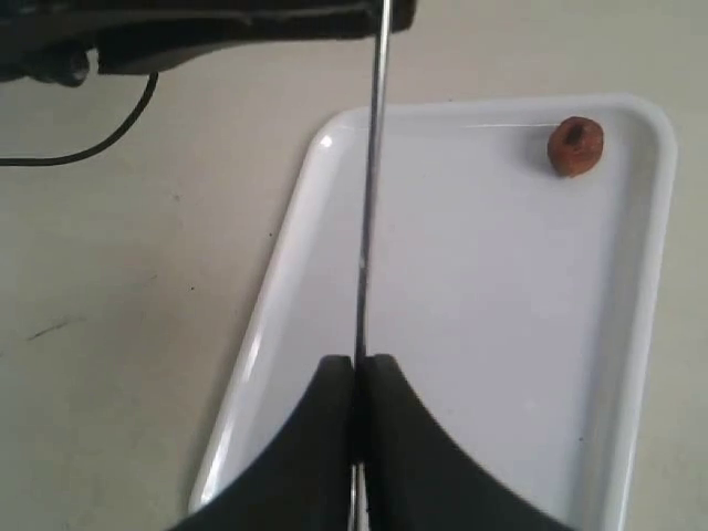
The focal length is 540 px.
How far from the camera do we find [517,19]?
294 mm

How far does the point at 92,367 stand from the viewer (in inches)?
14.47

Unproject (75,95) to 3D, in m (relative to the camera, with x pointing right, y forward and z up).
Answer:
(-0.256, 0.511, 0.138)

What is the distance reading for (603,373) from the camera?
8.43 inches

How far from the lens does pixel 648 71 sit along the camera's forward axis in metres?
0.248

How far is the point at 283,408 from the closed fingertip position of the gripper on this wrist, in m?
0.173

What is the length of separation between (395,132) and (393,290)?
0.093 meters

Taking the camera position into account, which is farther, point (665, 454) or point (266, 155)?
point (266, 155)

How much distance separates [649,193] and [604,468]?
0.111 metres

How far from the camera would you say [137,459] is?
1.051 feet

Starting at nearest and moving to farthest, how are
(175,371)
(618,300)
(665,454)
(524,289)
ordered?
(665,454)
(618,300)
(524,289)
(175,371)

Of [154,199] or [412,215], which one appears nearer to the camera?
[412,215]

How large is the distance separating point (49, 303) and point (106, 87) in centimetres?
19.7

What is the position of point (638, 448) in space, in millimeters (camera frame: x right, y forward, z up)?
(105, 202, -75)

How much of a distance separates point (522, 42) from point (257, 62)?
0.192m

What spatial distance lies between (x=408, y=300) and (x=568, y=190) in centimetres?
8.9

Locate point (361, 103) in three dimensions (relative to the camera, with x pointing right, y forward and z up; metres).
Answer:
(0.006, 0.328, 0.085)

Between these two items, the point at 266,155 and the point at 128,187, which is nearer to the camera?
the point at 266,155

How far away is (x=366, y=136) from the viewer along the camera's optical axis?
12.46 inches

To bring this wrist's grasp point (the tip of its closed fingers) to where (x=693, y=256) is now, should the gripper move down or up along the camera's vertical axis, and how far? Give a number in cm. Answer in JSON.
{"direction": "up", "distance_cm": 2.9}

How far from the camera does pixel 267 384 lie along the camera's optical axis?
29.2cm

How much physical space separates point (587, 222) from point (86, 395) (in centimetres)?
32.2

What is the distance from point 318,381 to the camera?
10.2cm

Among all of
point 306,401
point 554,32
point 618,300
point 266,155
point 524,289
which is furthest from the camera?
point 266,155

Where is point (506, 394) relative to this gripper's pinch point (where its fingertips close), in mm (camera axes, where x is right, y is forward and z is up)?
(63, 110, -29)

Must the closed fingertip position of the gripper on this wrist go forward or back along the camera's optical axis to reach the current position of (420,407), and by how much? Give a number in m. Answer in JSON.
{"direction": "back", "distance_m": 0.028}

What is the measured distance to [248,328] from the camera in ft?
0.990
